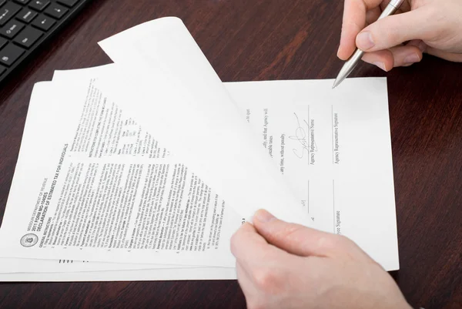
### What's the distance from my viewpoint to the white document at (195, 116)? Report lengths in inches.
29 inches

